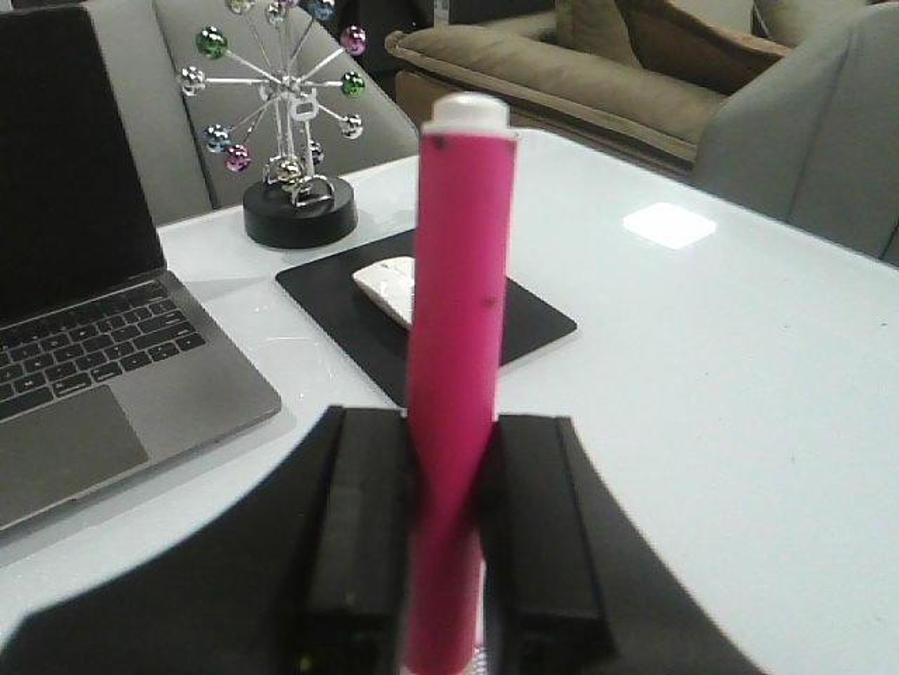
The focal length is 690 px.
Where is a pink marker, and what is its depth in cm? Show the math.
Pixel: (467, 165)
Opposite edges: (408, 381), (494, 387)
Apparent span = sqrt((494 - 408)**2 + (387 - 381)**2) = 86 px
Physical span ~ 1.3 cm
Depth = focal length * physical span / apparent span = 690 * 1.3 / 86 = 10.4 cm
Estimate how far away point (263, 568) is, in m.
0.073
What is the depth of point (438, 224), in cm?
9.9
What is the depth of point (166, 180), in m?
0.806
